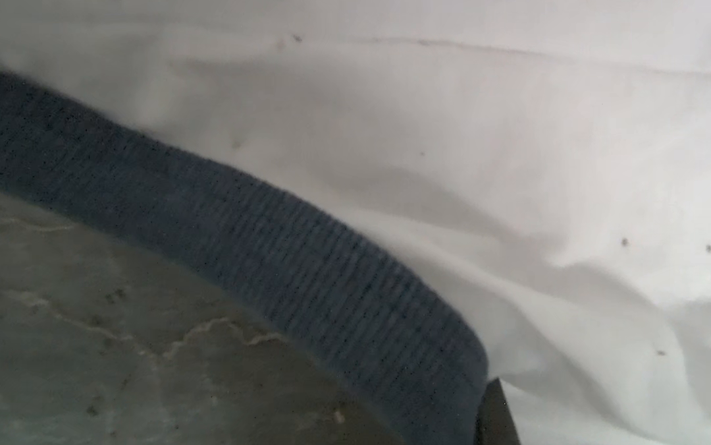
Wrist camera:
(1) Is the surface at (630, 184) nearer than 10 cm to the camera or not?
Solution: Yes.
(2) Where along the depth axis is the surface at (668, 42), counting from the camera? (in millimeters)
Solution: About 70 mm.
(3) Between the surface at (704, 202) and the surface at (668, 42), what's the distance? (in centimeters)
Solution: About 3.1 cm.
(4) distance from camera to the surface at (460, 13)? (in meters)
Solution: About 0.075 m.
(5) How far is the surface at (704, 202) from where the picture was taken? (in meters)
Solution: About 0.076 m.
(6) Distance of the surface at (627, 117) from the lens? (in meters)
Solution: About 0.075 m.
